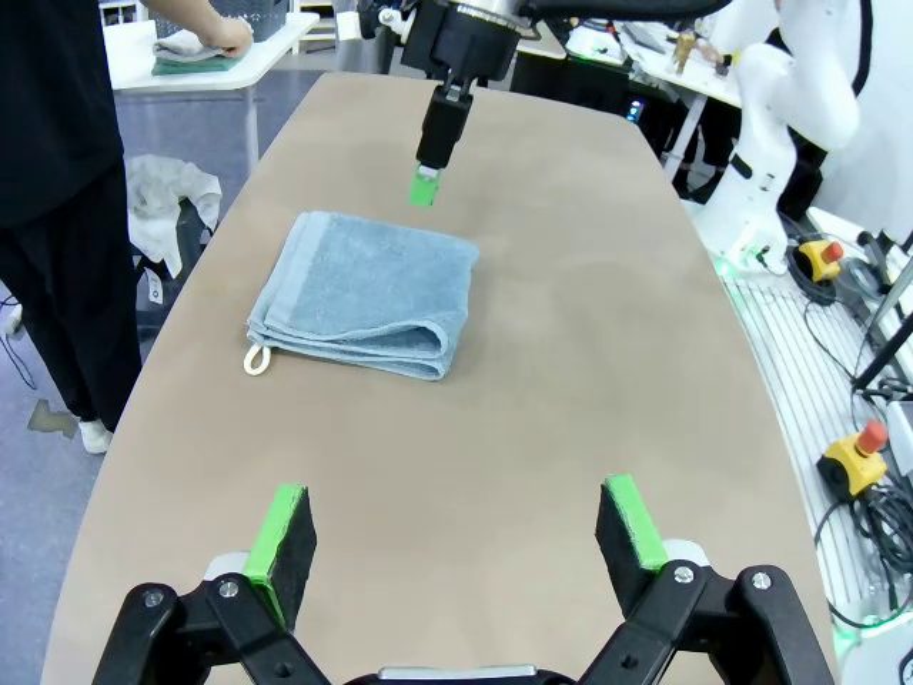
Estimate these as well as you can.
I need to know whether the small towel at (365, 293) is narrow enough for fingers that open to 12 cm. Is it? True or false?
false
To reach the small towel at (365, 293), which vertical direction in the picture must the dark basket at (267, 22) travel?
down
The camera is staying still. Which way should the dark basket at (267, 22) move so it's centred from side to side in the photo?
right
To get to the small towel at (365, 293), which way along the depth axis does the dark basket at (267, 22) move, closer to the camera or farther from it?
closer
